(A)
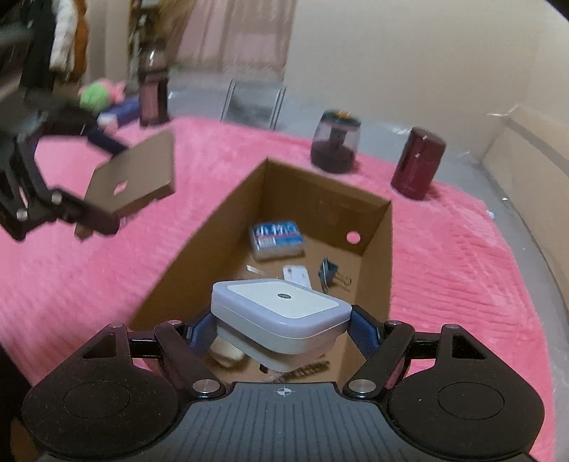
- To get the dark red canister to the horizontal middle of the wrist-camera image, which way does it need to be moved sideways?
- Left.
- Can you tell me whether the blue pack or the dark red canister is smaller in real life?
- The blue pack.
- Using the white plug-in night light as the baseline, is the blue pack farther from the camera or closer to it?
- Farther.
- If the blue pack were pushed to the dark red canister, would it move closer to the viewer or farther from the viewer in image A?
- Farther.
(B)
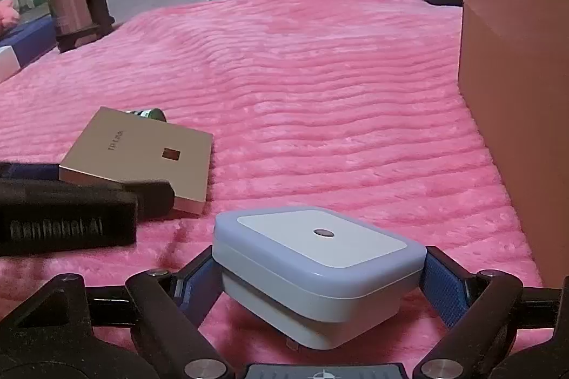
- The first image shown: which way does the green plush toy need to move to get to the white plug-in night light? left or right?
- Right.
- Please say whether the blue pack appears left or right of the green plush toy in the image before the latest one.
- Right.
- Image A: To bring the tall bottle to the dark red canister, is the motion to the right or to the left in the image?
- Right.
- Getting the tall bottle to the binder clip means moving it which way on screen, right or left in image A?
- Right.
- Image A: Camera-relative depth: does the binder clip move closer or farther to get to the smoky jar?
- Farther.
